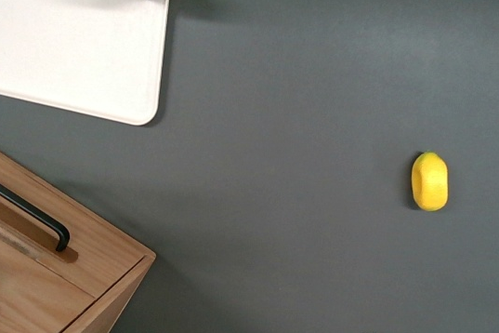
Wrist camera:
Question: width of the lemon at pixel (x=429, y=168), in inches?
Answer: 1.8 inches

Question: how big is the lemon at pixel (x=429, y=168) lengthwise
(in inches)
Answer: 3.2 inches

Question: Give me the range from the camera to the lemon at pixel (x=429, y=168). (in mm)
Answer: 492 millimetres

